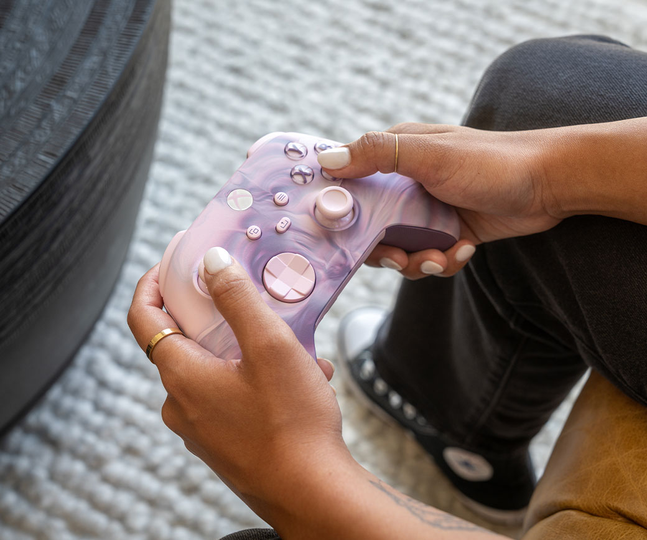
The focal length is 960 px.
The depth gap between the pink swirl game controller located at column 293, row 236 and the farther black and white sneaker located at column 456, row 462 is 22.0 cm.
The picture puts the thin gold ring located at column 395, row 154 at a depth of 49.5 cm.
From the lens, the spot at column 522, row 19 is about 96.7 cm away.
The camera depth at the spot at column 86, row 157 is 53.9 cm.
